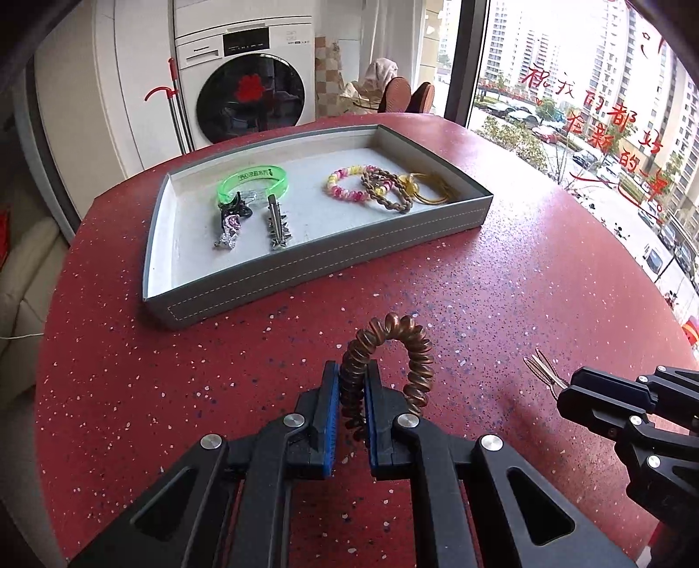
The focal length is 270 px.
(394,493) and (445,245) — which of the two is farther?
(445,245)

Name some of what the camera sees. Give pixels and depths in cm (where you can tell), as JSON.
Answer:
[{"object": "green bangle", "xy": [254, 181]}, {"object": "window", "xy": [589, 109]}, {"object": "washing machine", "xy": [249, 78], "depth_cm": 79.2}, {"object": "pink-yellow bead bracelet", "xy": [345, 186]}, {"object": "braided tie", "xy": [389, 192]}, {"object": "grey tray", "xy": [306, 266], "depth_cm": 17.4}]

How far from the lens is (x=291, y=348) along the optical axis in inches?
6.17

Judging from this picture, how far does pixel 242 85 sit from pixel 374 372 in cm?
125.7

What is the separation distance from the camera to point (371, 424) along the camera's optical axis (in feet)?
0.264

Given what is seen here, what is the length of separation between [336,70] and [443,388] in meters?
1.462

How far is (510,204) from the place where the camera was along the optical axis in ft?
0.906

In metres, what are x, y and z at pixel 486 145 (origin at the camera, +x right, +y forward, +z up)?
(0.261, 0.415, 0.299)

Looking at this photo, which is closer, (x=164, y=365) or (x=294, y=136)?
(x=164, y=365)

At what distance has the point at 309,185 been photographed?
0.263 meters

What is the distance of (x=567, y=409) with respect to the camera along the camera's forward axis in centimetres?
9.9

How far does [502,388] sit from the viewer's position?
0.469 feet

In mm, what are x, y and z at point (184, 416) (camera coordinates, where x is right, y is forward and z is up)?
(-99, 125, -69)

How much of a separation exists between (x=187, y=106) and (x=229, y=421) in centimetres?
125.2

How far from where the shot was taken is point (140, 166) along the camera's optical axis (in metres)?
0.821

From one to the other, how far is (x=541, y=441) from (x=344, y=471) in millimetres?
121

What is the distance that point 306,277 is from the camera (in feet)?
0.598

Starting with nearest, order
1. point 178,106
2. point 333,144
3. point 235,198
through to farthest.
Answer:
point 235,198, point 333,144, point 178,106
